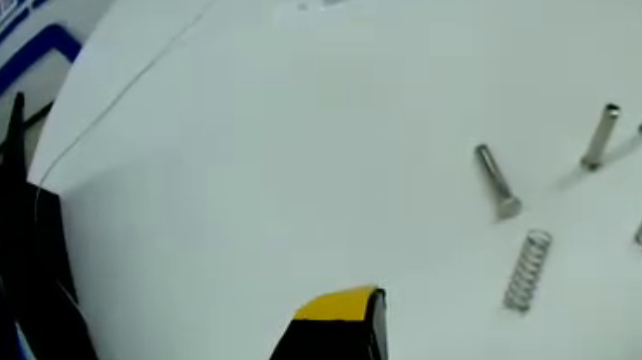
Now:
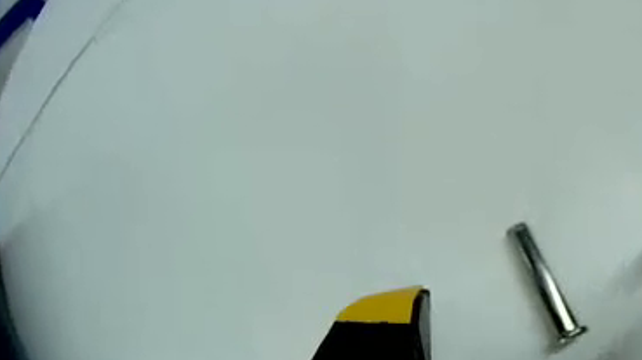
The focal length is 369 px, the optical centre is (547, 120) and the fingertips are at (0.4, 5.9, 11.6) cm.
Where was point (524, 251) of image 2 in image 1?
[485, 159]
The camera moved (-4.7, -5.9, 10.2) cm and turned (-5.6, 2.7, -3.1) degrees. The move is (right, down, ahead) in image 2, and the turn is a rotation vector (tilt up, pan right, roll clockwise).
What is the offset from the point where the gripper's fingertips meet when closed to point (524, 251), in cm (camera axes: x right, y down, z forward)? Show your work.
Match in image 1: (485, 159)
Lens distortion: small
Corrected for the turn = (485, 159) rotated by (5.6, -2.7, 3.1) degrees = (466, 119)
Disparity in y = 119 - 251 = -132 px
Pixels from centre = 119 - 120 = -1 px
Depth = (focal length * move down - pixels from centre * move ahead) / disparity = (369 * (-5.9) - (-1) * 10.2) / (-132) = (-2177.1 - (-10.2)) / (-132) = -2166.9 / (-132) = 16.4 cm
Right of the camera ~ -1.1 cm
Down from the camera ~ 6.1 cm
Offset = (right, down, depth) - fingertips = (-1.1, 6.1, 16.4) - (0.4, 5.9, 11.6) = (-1.5, 0.2, 4.8) cm
Between the fingers? no
